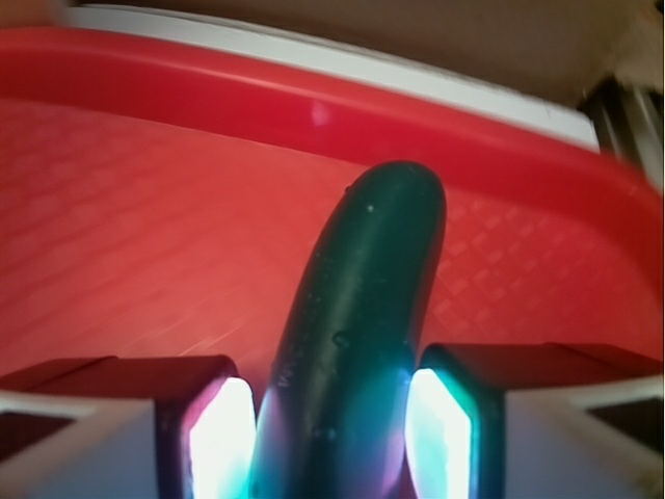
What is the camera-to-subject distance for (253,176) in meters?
0.105

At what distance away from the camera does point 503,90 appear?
0.152m

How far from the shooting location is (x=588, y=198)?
10.7 cm

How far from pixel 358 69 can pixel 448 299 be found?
101 mm

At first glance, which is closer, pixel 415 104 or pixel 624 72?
pixel 415 104

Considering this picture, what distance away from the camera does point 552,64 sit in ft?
0.462

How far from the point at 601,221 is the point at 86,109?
17.5cm

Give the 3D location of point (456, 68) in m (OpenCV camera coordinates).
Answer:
(0.063, -0.083, 0.147)

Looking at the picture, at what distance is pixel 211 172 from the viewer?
0.103 meters

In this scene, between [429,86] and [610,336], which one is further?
[429,86]

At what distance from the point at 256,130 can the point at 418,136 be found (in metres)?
0.049

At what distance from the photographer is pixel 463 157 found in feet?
0.338

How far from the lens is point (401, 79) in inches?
5.61

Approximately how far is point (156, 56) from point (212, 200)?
0.042 meters

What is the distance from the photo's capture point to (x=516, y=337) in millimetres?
99

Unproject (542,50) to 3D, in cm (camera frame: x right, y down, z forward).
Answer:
(9.7, -8.7, 13.5)
